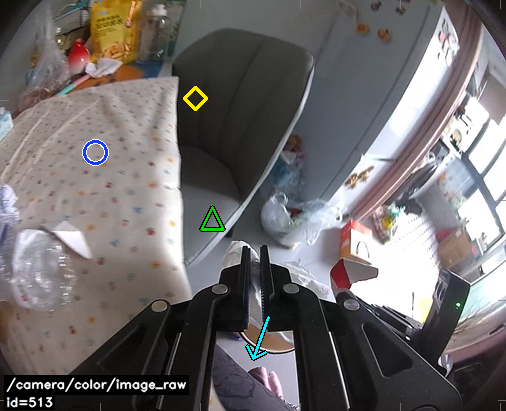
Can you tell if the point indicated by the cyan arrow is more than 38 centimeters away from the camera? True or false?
true
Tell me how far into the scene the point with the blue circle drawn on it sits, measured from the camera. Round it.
About 19 centimeters from the camera.
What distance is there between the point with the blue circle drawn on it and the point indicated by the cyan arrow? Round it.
The distance is about 91 centimeters.
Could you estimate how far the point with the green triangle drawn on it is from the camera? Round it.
It's 53 centimeters away.
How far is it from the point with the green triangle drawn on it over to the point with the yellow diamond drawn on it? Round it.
Approximately 41 centimeters.
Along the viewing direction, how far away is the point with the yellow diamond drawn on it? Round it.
The point with the yellow diamond drawn on it sits about 57 centimeters away.
